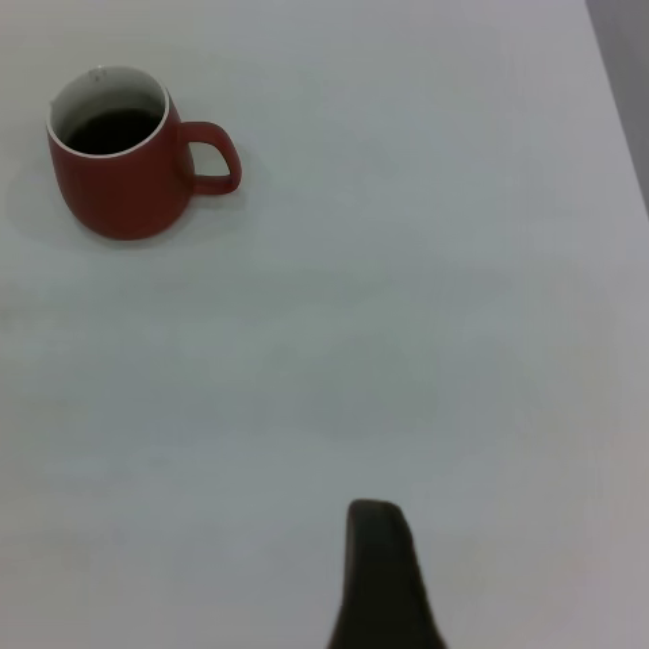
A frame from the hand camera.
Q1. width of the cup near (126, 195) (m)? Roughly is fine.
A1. 0.09

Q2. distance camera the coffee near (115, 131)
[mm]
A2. 584

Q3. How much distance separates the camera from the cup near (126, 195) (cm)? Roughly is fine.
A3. 54

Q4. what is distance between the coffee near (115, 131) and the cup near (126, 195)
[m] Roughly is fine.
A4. 0.07

